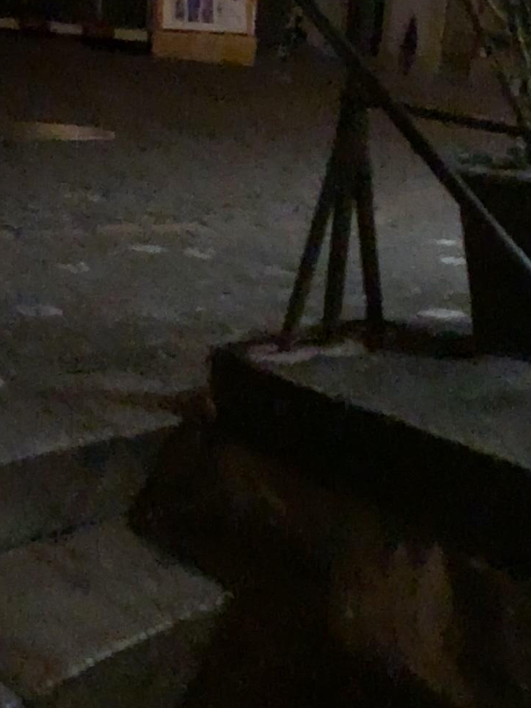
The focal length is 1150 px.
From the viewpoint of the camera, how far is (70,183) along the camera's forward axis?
4423 mm

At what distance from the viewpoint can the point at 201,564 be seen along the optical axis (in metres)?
1.91

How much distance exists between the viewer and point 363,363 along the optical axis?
2.05 m

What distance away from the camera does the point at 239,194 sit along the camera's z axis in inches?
170

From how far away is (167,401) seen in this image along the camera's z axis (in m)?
2.10

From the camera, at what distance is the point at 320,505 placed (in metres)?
1.96

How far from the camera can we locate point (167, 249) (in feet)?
11.1

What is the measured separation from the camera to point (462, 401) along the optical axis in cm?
188

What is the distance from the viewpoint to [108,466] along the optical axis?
1944 mm
